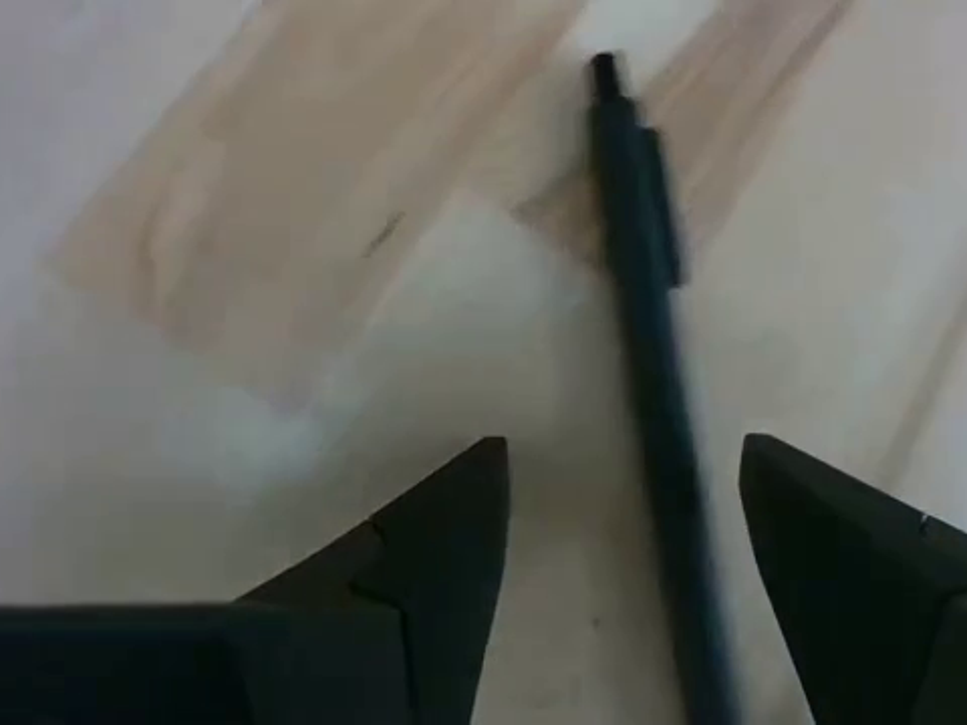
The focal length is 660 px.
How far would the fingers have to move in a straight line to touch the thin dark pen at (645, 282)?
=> Something like 33 mm.
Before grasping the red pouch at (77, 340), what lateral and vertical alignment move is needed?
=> I don't see the red pouch anywhere in the frame.
